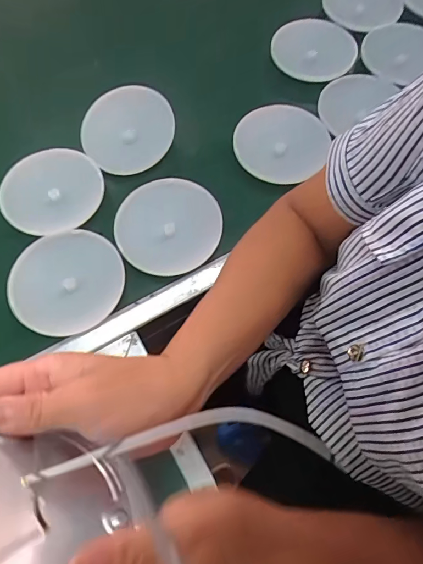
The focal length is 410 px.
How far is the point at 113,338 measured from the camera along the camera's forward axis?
0.39m

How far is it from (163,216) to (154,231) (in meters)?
0.02

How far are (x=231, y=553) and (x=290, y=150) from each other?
424mm

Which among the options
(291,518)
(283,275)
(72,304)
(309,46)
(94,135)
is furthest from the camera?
(309,46)

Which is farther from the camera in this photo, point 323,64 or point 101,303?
point 323,64

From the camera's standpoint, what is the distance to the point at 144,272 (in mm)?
417

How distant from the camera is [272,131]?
0.48m

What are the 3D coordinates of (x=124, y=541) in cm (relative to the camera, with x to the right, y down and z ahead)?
(-3.7, 11.0, 17.3)

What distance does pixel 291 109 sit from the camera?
49.2 centimetres

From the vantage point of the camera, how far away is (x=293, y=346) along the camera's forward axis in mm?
402

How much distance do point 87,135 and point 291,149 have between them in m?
0.25

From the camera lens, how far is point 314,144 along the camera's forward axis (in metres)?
0.50

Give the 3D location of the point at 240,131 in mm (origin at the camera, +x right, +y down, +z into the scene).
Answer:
(34, -177, 475)

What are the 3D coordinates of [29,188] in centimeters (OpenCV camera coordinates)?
(-19.9, -10.3, 44.5)

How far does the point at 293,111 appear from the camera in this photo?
0.49 meters

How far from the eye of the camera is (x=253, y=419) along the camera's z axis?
0.767 ft

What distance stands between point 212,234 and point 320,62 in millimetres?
311

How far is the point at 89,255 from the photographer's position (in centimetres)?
42.4

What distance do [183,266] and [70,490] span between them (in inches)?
9.73

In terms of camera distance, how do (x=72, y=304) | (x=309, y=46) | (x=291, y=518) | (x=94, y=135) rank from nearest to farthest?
1. (x=291, y=518)
2. (x=72, y=304)
3. (x=94, y=135)
4. (x=309, y=46)

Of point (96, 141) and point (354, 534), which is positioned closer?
point (354, 534)

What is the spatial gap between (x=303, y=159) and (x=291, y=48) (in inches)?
6.35

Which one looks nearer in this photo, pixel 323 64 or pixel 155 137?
pixel 155 137
